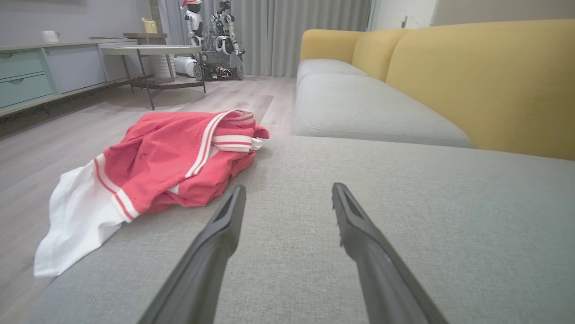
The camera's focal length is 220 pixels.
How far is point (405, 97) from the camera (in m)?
1.00
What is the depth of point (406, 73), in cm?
123.4
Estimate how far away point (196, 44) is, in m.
3.16
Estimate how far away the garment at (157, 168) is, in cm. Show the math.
True size ≈ 28.8 cm
Edge pixels: (49, 220), (255, 121)
Size in pixels = √((255 - 49)² + (220 - 121)²) = 229 px
Distance = focal length × true size / size in pixels = 220 × 28.8 / 229 = 27.7 cm
